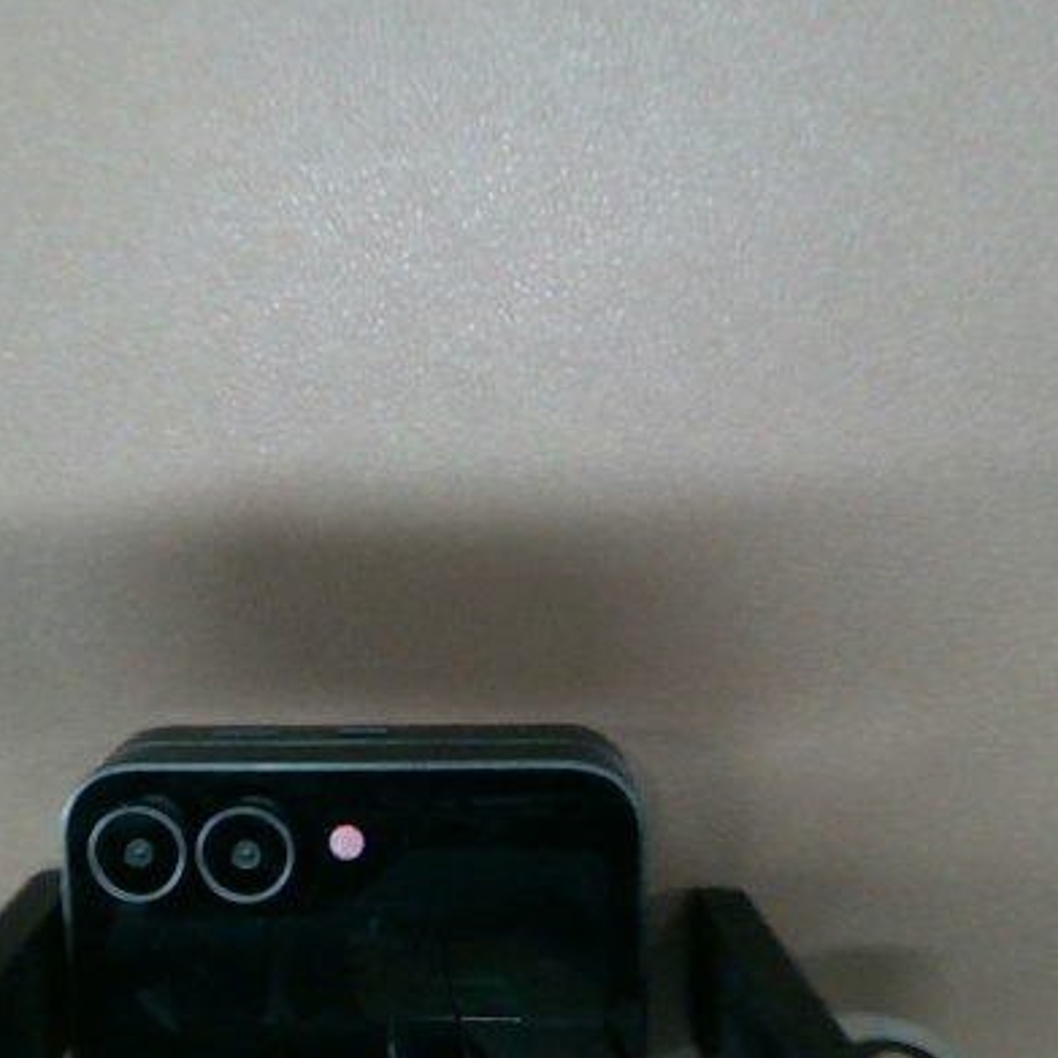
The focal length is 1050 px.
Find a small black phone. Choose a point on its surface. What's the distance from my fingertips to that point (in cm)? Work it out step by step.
Where the fingertips would meet: pixel (394, 903), depth ≈ 16.4 cm
Small black phone: pixel (363, 934), depth ≈ 12.6 cm
Ahead = object depth − fingertip depth = 12.6 − 16.4 = -3.8 cm
Right of the fingertips ≈ -0.1 cm
Down from the fingertips ≈ -1.1 cm
Straight-line distance = √(ahead² + right² + down²) = √((-3.8)² + (-0.1)² + (-1.1)²) = 4.0 cm
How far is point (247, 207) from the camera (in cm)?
13.4
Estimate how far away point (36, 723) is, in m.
0.141
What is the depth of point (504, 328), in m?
0.134
